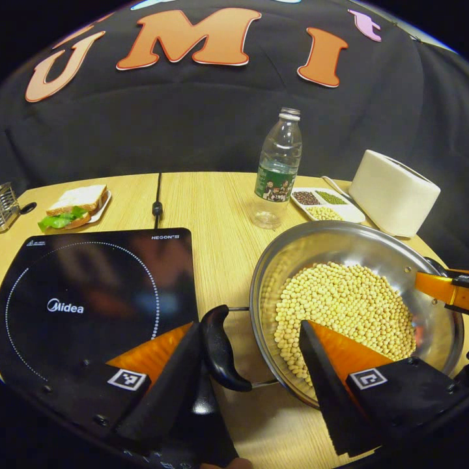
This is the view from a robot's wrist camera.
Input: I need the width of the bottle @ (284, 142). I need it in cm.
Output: 6.0 cm
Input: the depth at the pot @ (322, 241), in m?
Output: 0.254 m
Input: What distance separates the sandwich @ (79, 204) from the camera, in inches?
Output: 11.3 in
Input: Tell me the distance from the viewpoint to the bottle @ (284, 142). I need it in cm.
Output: 27.7 cm
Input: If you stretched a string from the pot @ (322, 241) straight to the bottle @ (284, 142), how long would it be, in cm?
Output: 17.2 cm
